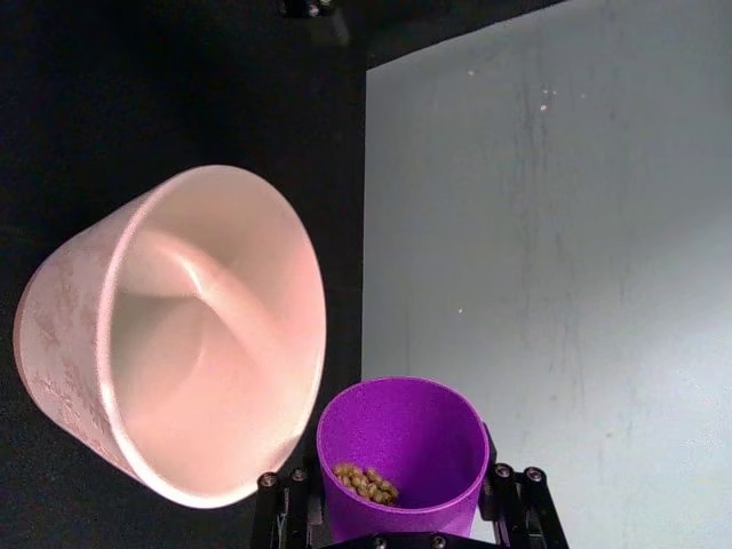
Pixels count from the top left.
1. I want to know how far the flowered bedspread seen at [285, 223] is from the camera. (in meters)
No flowered bedspread in this image
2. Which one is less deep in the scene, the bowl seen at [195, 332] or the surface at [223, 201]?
The surface at [223, 201]
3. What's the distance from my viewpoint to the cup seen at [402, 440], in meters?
0.166m
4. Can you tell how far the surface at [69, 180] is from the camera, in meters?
0.201m
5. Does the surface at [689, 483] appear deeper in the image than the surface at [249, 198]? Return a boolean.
True
